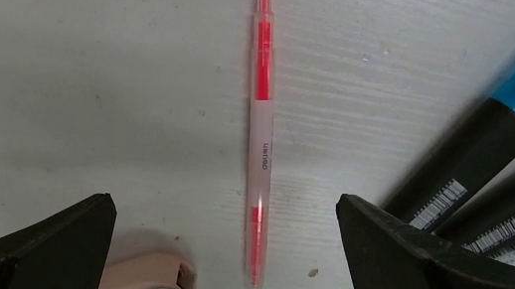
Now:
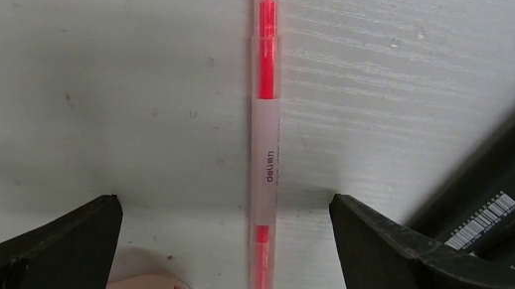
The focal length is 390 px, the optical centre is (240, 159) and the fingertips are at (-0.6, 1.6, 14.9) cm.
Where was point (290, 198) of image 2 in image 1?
[281, 184]
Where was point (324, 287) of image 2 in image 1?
[309, 266]
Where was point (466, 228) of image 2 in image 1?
[426, 211]
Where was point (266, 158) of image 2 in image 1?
[261, 149]
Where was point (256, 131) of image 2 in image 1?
[253, 127]
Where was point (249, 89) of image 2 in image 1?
[248, 92]
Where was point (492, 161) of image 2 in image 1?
[445, 154]
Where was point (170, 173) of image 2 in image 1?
[180, 163]
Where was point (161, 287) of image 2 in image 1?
[169, 263]
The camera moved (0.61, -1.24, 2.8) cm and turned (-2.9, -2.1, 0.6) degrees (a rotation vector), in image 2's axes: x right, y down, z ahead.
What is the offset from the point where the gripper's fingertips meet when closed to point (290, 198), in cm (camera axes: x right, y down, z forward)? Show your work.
Same point in image 1: (281, 184)
Lens distortion: small
With the camera's turn undone = (281, 184) rotated by (2.9, 2.1, -0.6) degrees = (296, 164)
Shift in y = 164 − 198 = -34 px
Pixels from centre = 164 − 159 = 5 px
Depth = (focal length × move down − pixels from centre × move ahead) / shift = (390 × (-1.24) − 5 × 2.8) / (-34) = (-483.6 − 14) / (-34) = -497.6 / (-34) = 14.6 cm
Right of the camera = (x − centre x) × depth / focal length = (290 − 240) × 14.6 / 390 = 1.9 cm
Down from the camera = (y − centre y) × depth / focal length = (198 − 159) × 14.6 / 390 = 1.5 cm
From the fingertips = (right, down, depth) − fingertips = (1.9, 1.5, 14.6) − (-0.6, 1.6, 14.9) = (2.5, -0.1, -0.3) cm
Between the fingers? maybe
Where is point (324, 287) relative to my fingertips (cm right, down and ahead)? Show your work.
Same point in image 1: (309, 266)
Lens distortion: small
With the camera's turn undone = (309, 266) rotated by (2.9, 2.1, -0.6) degrees = (324, 245)
Shift in y = 245 − 287 = -42 px
Pixels from centre = 245 − 159 = 86 px
Depth = (focal length × move down − pixels from centre × move ahead) / shift = (390 × (-1.24) − 86 × 2.8) / (-42) = (-483.6 − 240.8) / (-42) = -724.4 / (-42) = 17.2 cm
Right of the camera = (x − centre x) × depth / focal length = (324 − 240) × 17.2 / 390 = 3.7 cm
Down from the camera = (y − centre y) × depth / focal length = (287 − 159) × 17.2 / 390 = 5.6 cm
From the fingertips = (right, down, depth) − fingertips = (3.7, 5.6, 17.2) − (-0.6, 1.6, 14.9) = (4.3, 4.0, 2.3) cm
Between the fingers? no
